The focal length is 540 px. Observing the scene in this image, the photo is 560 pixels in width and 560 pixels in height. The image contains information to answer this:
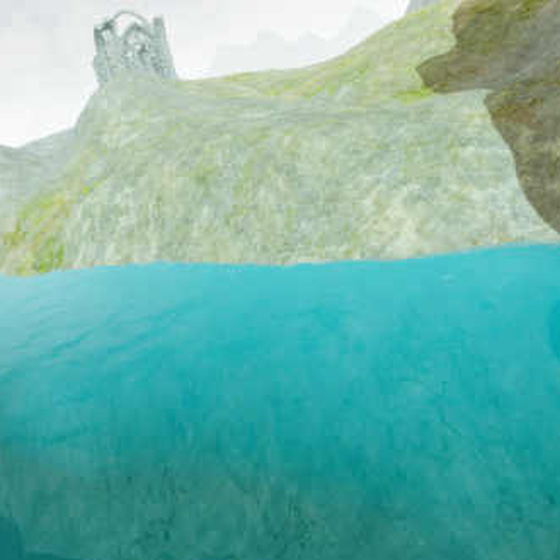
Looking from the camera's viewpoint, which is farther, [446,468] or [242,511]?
[242,511]

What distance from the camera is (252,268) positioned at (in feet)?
60.1

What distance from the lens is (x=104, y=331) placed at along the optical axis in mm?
20286

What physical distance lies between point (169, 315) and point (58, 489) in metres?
6.61

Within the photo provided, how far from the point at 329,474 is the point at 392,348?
3.52 m

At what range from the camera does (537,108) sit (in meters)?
17.4

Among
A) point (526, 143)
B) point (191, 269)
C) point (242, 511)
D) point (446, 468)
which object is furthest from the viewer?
point (191, 269)

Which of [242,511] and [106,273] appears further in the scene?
[106,273]

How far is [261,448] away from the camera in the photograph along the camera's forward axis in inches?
610

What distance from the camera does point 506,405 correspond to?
13661 mm

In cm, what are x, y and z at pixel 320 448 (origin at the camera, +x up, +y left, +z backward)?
(-421, -88, -1468)

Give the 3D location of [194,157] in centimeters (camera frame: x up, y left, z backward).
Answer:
(515, 363, -2202)

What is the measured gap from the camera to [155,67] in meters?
59.6

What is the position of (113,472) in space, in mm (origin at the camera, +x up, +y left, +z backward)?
(-5853, 5218, -16676)

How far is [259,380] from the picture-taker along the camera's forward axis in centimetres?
1597

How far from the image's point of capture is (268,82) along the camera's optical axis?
109 ft

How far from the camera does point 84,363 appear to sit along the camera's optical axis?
749 inches

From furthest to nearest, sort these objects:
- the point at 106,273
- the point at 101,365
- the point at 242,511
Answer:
1. the point at 106,273
2. the point at 101,365
3. the point at 242,511

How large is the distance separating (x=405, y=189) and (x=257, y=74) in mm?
20692

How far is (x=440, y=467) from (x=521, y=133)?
32.8 feet

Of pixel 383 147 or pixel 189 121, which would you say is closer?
pixel 383 147

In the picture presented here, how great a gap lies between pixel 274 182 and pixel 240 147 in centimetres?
275

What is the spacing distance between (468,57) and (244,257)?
14183 mm
